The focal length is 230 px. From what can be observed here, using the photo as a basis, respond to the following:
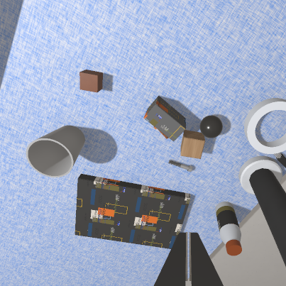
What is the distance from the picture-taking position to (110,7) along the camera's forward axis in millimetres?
386

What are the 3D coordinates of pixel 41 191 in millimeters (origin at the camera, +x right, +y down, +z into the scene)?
(-214, 109, 572)

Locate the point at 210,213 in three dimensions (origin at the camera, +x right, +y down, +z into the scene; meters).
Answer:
(0.164, 0.168, 0.536)

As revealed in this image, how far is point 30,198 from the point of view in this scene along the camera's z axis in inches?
22.98

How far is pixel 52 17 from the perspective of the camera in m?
0.409

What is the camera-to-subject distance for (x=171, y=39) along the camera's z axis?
1.275 feet

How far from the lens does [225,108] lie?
422 mm

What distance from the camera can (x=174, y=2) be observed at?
365 mm

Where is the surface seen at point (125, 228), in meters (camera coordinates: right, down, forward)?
(-0.035, 0.200, 0.565)

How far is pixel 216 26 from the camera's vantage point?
1.206ft

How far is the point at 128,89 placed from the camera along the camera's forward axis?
43.8 cm

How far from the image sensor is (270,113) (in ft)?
1.349
